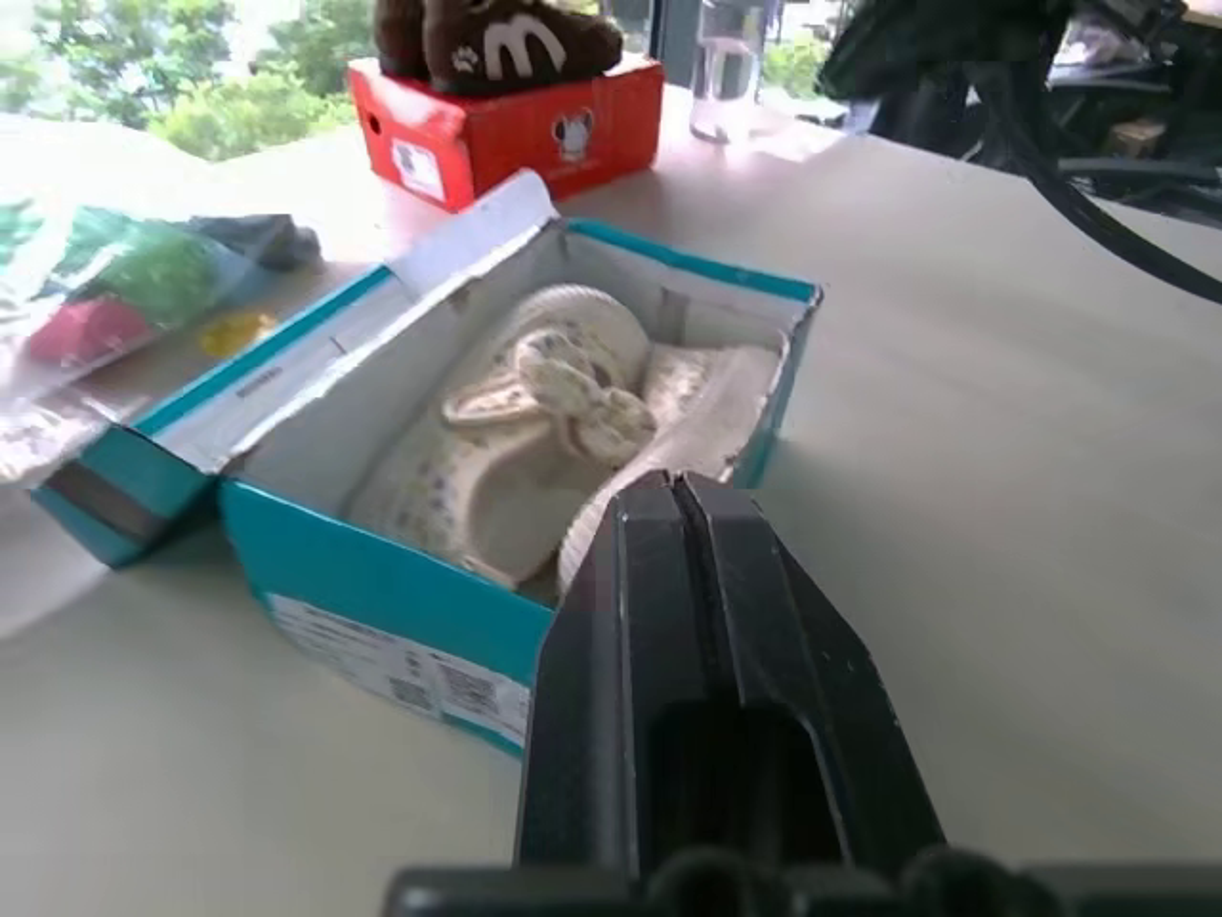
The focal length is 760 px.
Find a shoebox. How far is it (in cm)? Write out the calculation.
Position in the image: (583, 134)
Edge pixels: (366, 136), (658, 132)
Span in the image = √((658 - 366)² + (136 - 132)²) = 292 px
Real span ≈ 23.6 cm
Depth = focal length · real span / span in the image = 760 · 23.6 / 292 = 61.4 cm
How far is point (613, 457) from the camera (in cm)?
28.1
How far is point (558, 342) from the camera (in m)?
0.29
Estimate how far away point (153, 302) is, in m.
0.39
